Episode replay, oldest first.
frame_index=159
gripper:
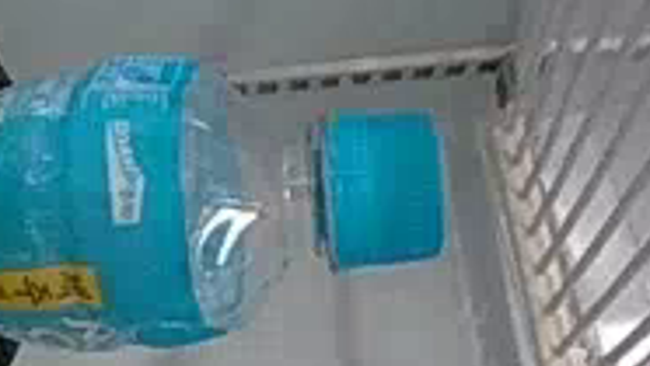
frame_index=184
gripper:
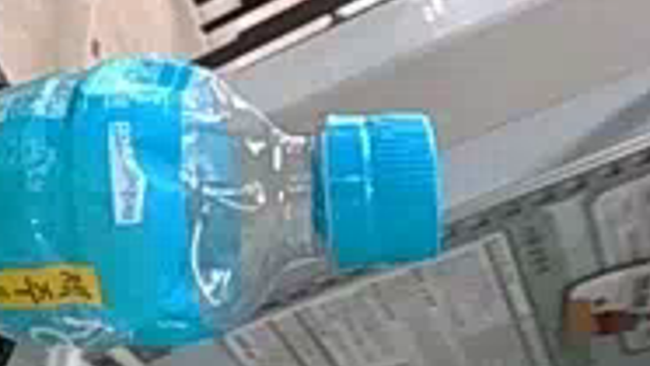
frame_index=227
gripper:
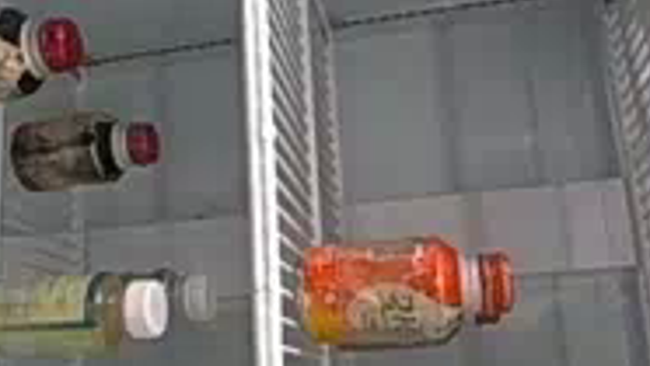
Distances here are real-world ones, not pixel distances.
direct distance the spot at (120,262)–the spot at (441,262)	429 millimetres
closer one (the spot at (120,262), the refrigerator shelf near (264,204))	The refrigerator shelf near (264,204)
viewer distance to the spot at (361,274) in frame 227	468 millimetres
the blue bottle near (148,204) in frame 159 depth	103 millimetres
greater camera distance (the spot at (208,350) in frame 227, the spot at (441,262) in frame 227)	The spot at (208,350) in frame 227
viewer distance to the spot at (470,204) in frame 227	757 millimetres
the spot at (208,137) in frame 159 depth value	109 millimetres
